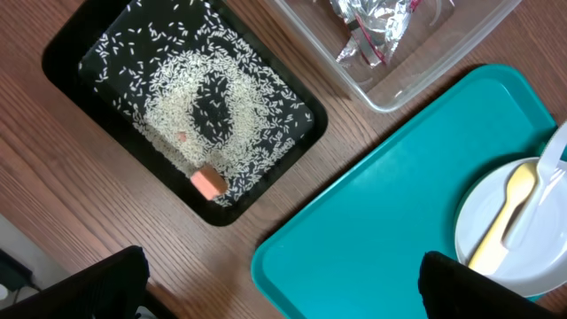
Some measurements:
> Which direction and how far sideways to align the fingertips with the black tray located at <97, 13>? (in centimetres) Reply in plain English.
20.0 cm to the left, more or less.
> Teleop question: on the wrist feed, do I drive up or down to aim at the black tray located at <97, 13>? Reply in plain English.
It has to go up to point at the black tray located at <97, 13>.
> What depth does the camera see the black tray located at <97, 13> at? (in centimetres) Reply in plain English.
30.4 cm or so.
